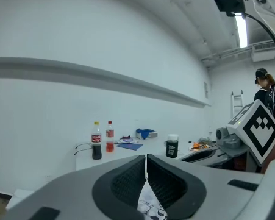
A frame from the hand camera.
### What's the camera's distance to the surface at column 215, row 120? Report lengths in m.
2.96 m.

### need distance the surface at column 215, row 120 to the surface at column 213, row 67
Report lengths in m.
2.19 m.

### What's the camera depth reading for the surface at column 134, row 154? Report lengths in m.
0.68 m.

### Looking at this photo, what's the depth of the surface at column 125, row 87? Report lengths in m.
1.22 m.

### Now find how far the surface at column 134, row 130 is from the surface at column 134, row 154. Report lengths in m.
0.60 m.

### How far is the surface at column 197, row 146 from where the picture was taken? Report lengths in m.
0.74 m.

### Can you see whether the surface at column 179, row 72 or the surface at column 134, row 130 is farther from the camera?
The surface at column 179, row 72.

